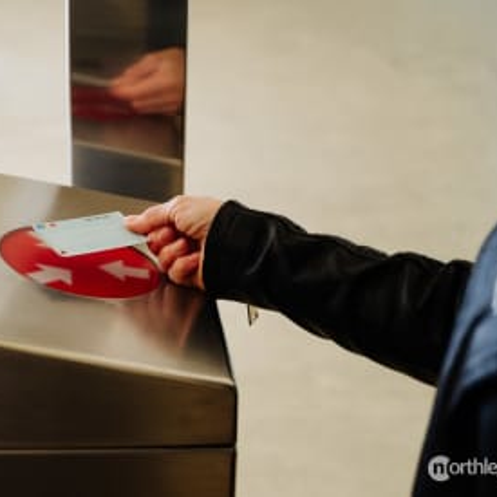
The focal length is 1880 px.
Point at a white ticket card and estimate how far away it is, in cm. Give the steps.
Pixel: (87, 234)
Endpoints: (35, 234), (143, 237)
Size in pixels = sqrt((143 - 35)^2 + (237 - 234)^2) = 108 px
Physical size ≈ 8.2 cm
Distance from the camera = focal length * physical size / size in pixels = 1880 * 8.2 / 108 = 142.7 cm
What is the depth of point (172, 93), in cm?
157.0
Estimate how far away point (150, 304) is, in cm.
133.8
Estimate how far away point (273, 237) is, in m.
1.34
